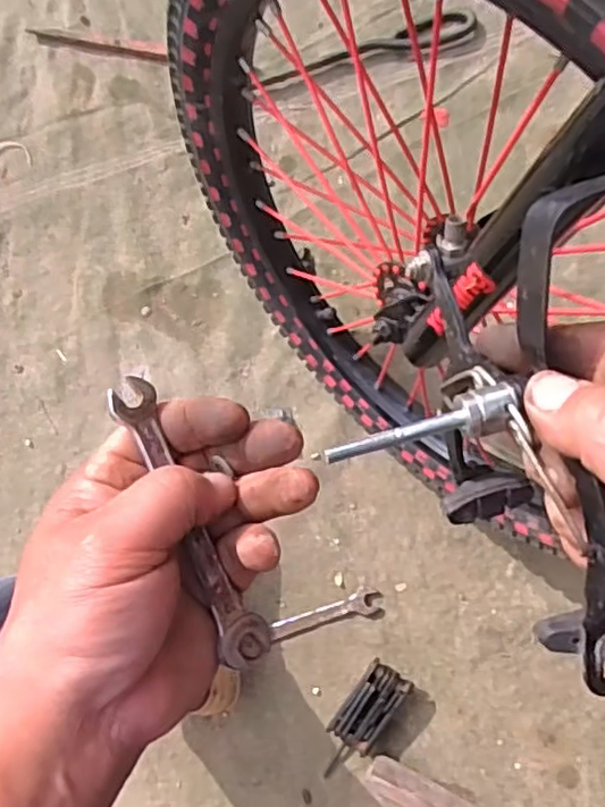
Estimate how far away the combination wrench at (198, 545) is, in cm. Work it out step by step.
Edge pixels: (121, 385), (252, 660)
Physical size parallel to the image plane ≈ 11.8 cm
Apparent size = sqrt((252 - 121)^2 + (660 - 385)^2) = 305 px
Focal length ≈ 710 px
Depth = focal length * physical size / apparent size = 710 * 11.8 / 305 = 27.5 cm
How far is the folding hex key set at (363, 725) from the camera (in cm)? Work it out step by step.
Edge pixels: (398, 671), (324, 776)
Physical size parallel to the image plane ≈ 12.6 cm
Apparent size = sqrt((398 - 324)^2 + (776 - 671)^2) = 128 px
Depth = focal length * physical size / apparent size = 710 * 12.6 / 128 = 69.9 cm
